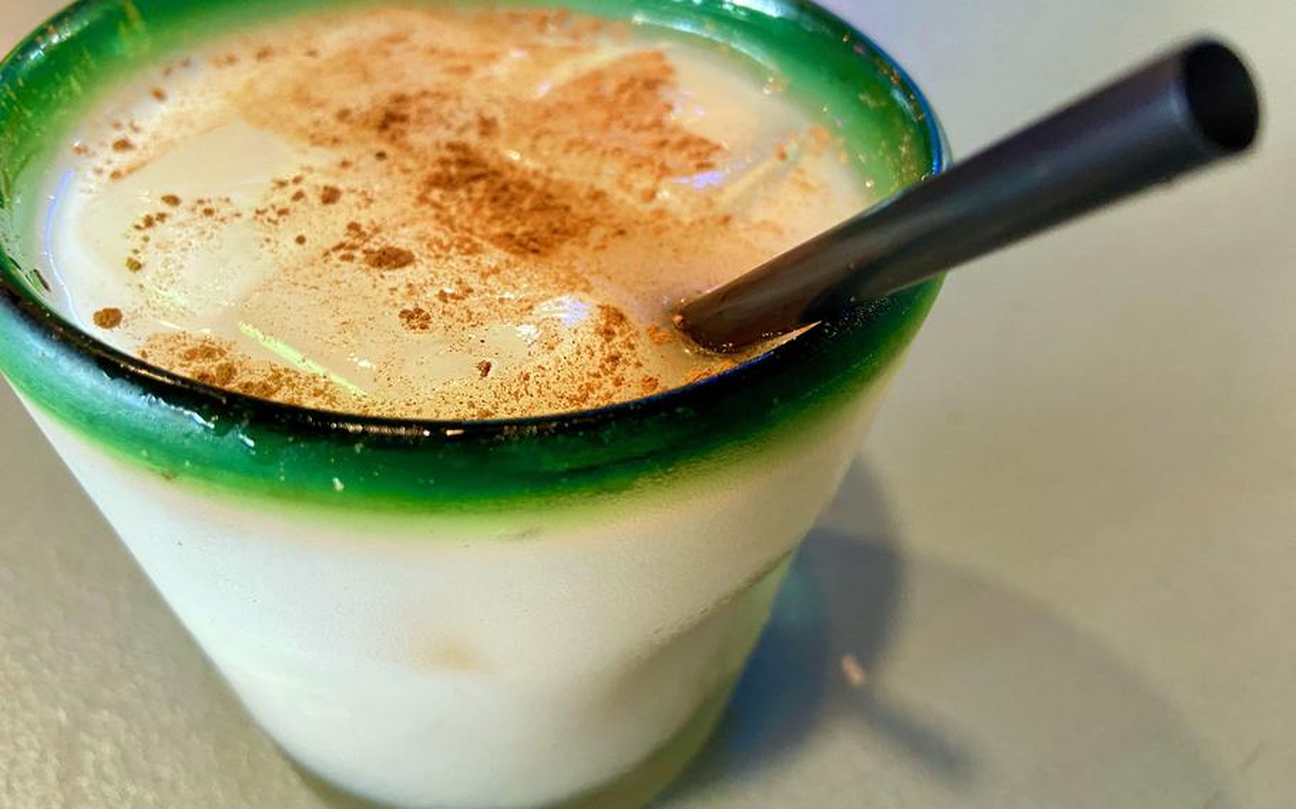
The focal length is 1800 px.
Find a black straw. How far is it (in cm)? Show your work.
Location: (997, 194)
Edges: (690, 335), (1253, 83)
Span in the image = √((1253 − 690)² + (335 − 83)²) = 617 px
True span ≈ 4.7 cm
Depth = focal length × true span / span in the image = 1800 × 4.7 / 617 = 13.7 cm
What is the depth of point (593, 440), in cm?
14.9
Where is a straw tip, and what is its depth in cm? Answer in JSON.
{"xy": [1221, 96], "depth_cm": 12.4}
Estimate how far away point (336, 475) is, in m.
0.148
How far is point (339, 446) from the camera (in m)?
0.147
